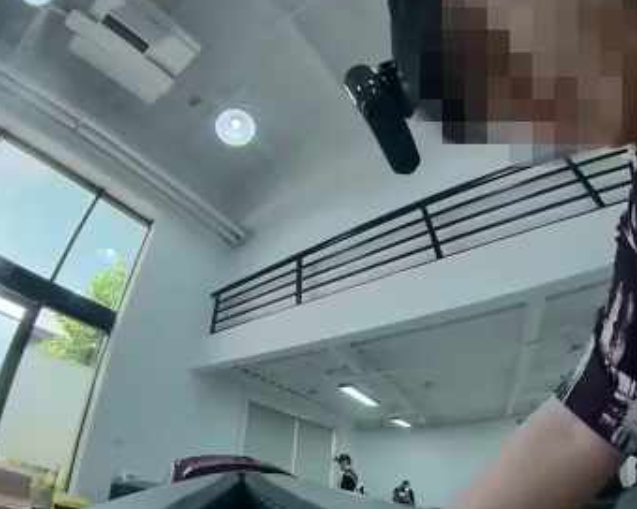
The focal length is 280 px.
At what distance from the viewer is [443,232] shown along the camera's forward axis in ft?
9.439

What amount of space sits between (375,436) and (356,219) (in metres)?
5.175

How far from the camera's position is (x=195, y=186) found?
4667mm

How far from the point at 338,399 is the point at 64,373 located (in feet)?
15.362

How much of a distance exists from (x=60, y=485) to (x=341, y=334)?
11.126 ft

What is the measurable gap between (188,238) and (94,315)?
1.995 meters

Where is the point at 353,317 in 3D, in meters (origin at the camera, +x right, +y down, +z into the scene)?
(0.326, 0.555, 2.593)

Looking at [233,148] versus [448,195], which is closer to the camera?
[448,195]

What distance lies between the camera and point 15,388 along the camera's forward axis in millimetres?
1579

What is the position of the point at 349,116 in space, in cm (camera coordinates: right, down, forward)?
(54.4, -217.5, 463.8)

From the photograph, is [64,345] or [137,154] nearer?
[64,345]

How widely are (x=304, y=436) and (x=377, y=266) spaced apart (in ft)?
13.605

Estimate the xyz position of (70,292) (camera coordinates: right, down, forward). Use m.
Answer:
(-2.874, 0.292, 2.512)

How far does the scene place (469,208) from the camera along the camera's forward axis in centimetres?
287.7

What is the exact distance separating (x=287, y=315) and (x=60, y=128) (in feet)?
13.141

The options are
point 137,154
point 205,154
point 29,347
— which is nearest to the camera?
point 29,347

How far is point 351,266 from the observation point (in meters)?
3.274

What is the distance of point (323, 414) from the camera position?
5.636m

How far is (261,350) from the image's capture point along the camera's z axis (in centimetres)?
292.0

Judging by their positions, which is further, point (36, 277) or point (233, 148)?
point (233, 148)

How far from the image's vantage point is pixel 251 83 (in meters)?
4.073

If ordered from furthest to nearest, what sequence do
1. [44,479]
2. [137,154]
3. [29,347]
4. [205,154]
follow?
[205,154] → [137,154] → [29,347] → [44,479]

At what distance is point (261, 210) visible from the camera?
4.700 metres
